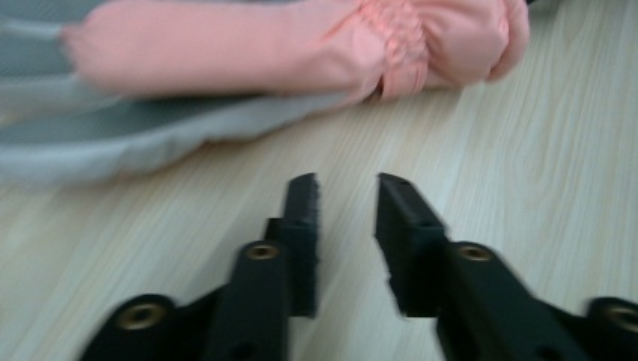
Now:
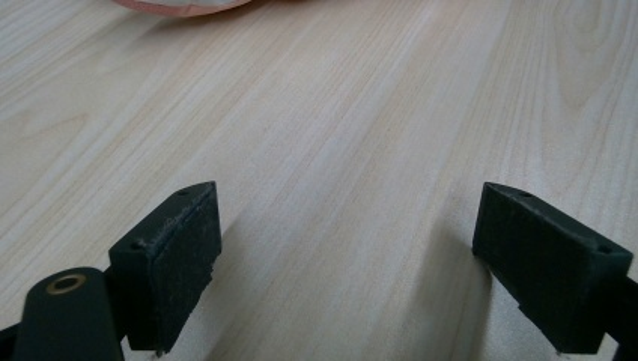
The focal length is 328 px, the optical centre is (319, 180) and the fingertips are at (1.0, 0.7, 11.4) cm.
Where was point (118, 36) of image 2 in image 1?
[25, 195]
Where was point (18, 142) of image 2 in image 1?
out of view
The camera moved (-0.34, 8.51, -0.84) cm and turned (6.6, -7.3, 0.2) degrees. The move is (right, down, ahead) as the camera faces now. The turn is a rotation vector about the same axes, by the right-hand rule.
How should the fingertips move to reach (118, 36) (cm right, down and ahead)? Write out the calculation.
Match in image 1: (25, 195)
Lens distortion: small
Without the rotation = (25, 195) rotated by (-6.6, 7.3, -0.2) degrees = (90, 231)
Disparity in y = 231 - 36 = 195 px
Pixels from centre = 231 - 180 = 51 px
Depth = (focal length · move down - pixels from centre · move ahead) / disparity = (328 · 8.51 - 51 · (-0.84)) / 195 = (2791.28 - (-42.84)) / 195 = 2834.12 / 195 = 14.5 cm
Right of the camera ≈ -9.0 cm
Down from the camera ≈ -6.5 cm
From the fingertips = (right, down, depth) - fingertips = (-9.0, -6.5, 14.5) - (1.0, 0.7, 11.4) = (-10.0, -7.2, 3.1) cm
Between the fingers? no
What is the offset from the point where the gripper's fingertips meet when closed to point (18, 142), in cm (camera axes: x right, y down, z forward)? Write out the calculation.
Match in image 1: out of view, so can't triangulate
Estimated depth ≈ 12.3 cm
Right of the camera = (x - centre x) · depth / focal length = (18 - 319) · 12.3 / 328 = -11.3 cm
Down from the camera = (y - centre y) · depth / focal length = (142 - 180) · 12.3 / 328 = -1.4 cm
From the fingertips = (right, down, depth) - fingertips = (-11.3, -1.4, 12.3) - (1.0, 0.7, 11.4) = (-12.3, -2.1, 0.9) cm
Between the fingers? no
